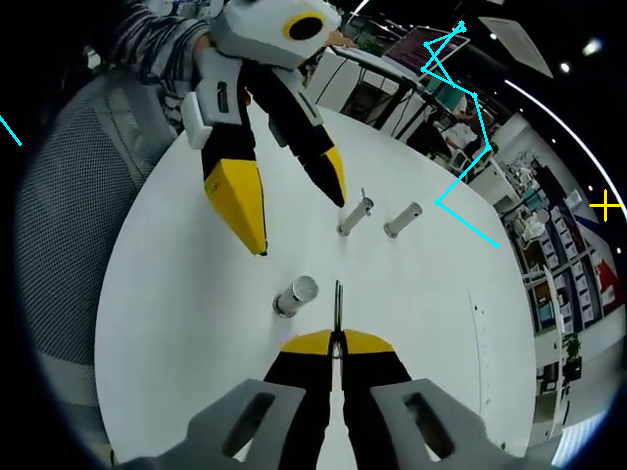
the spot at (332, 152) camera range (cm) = 15
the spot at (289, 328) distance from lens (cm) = 19
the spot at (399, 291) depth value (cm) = 26
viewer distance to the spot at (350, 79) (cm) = 139
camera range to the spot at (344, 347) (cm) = 9
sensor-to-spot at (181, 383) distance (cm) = 11
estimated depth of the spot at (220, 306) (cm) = 17
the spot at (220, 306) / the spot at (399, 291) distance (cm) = 22
